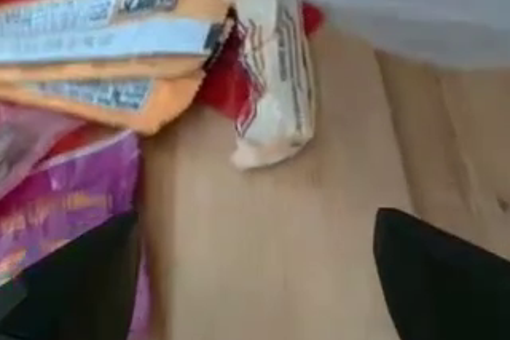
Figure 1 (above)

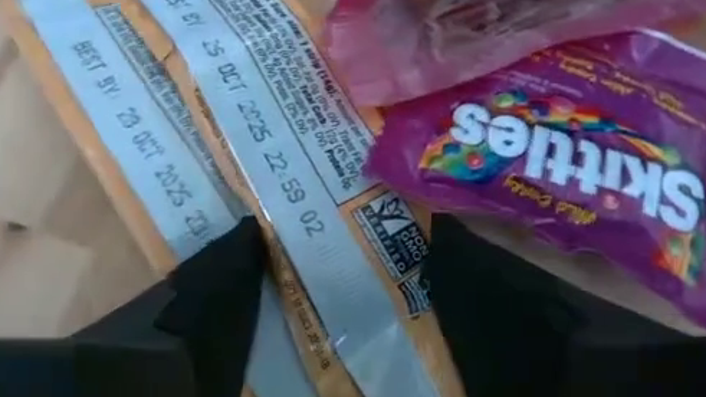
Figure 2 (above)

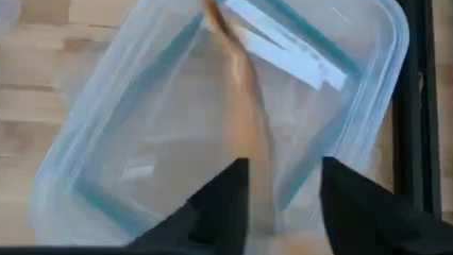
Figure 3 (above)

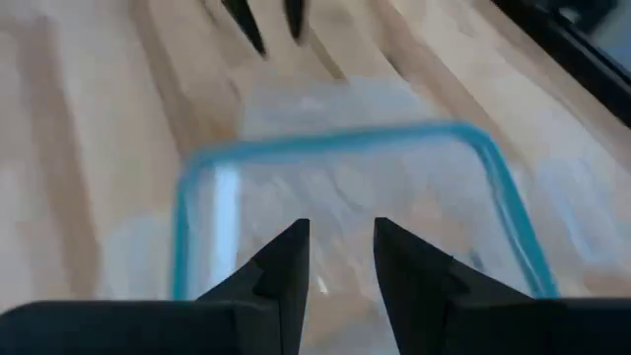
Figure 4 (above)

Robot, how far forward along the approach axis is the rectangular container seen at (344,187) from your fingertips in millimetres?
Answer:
About 119 mm.
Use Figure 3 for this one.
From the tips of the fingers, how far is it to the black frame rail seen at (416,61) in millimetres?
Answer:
About 163 mm.
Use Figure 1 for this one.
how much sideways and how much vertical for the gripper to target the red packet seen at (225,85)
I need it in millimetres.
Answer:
7 mm to the left and 13 mm up.
